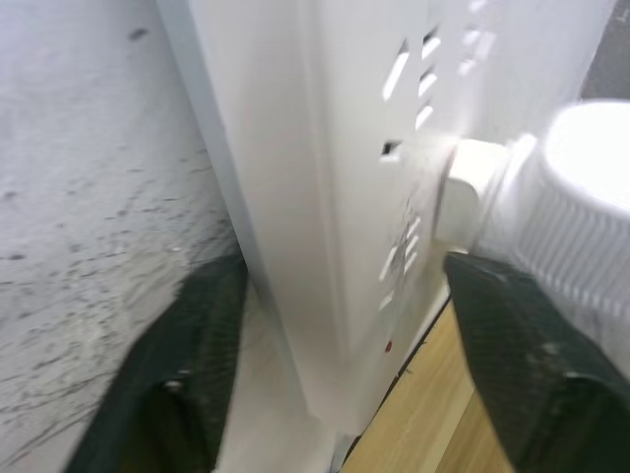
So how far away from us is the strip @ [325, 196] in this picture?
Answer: The camera is separated from the strip @ [325, 196] by 2.5 inches.
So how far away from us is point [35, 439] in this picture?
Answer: The camera is separated from point [35, 439] by 3.0 inches.
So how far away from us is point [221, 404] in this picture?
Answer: The camera is separated from point [221, 404] by 2.9 inches.
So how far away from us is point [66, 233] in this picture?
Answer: The camera is separated from point [66, 233] by 2.6 inches.
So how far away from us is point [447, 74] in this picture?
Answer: The camera is separated from point [447, 74] by 3.2 inches.
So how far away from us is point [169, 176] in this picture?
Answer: The camera is separated from point [169, 176] by 2.9 inches.
